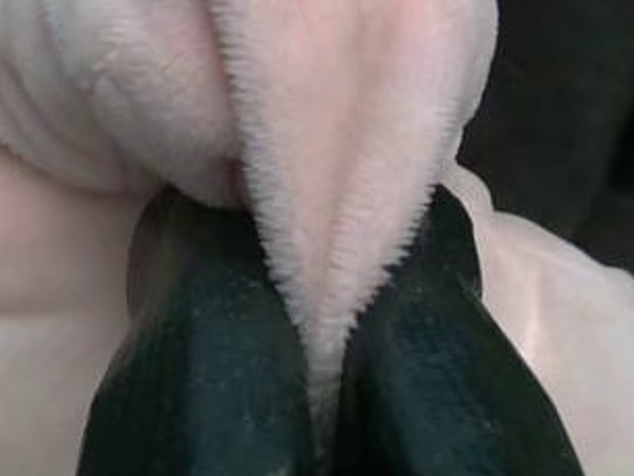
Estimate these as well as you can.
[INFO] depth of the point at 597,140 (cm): 39.9
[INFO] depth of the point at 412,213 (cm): 7.0
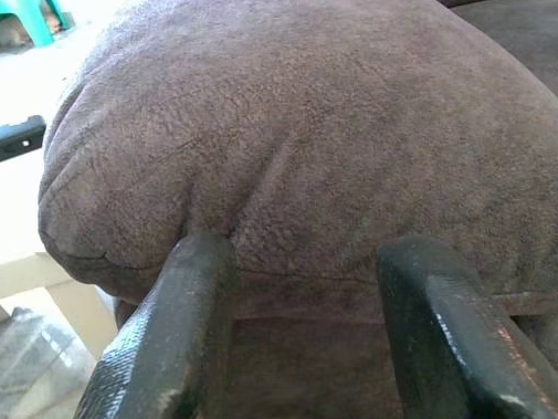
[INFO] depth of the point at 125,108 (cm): 14.5
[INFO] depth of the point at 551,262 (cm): 16.1
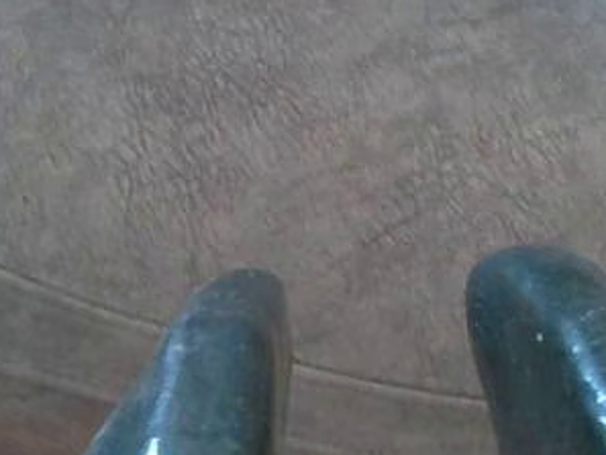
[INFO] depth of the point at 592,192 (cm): 26.4
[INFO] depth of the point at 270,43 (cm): 27.8
